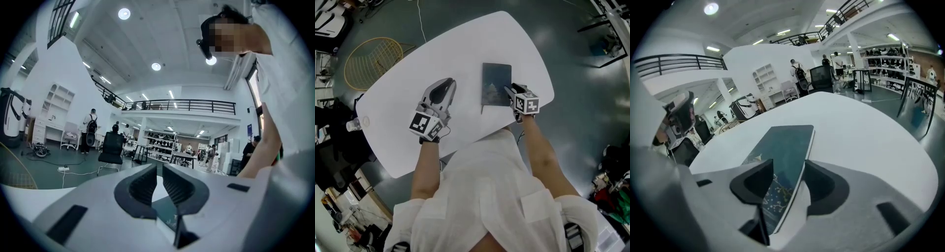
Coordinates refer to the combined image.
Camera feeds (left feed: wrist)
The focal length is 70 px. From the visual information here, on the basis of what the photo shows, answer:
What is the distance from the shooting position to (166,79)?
495.8 centimetres

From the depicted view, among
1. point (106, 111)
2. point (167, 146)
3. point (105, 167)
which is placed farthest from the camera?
point (167, 146)

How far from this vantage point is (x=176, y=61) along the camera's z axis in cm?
382.6

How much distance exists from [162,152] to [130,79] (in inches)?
269.81

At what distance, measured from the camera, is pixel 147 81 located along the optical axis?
556.8 cm

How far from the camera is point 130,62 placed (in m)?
4.354

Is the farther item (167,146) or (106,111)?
(167,146)

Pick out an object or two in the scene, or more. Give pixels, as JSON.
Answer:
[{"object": "notebook", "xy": [165, 215]}]

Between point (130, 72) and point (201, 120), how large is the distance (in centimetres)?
646.7

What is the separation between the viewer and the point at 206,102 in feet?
12.429

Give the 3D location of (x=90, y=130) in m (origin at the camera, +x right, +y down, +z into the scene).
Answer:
(-2.380, 0.148, 2.078)

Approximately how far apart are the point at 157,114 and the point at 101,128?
3031 mm

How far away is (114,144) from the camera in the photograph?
5.486ft

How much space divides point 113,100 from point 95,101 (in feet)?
9.819

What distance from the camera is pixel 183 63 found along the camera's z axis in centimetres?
381.2

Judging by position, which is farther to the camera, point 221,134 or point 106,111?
point 221,134

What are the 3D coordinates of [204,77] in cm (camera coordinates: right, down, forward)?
(311.8, -331.8, 399.3)

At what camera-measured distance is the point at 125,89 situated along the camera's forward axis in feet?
21.516
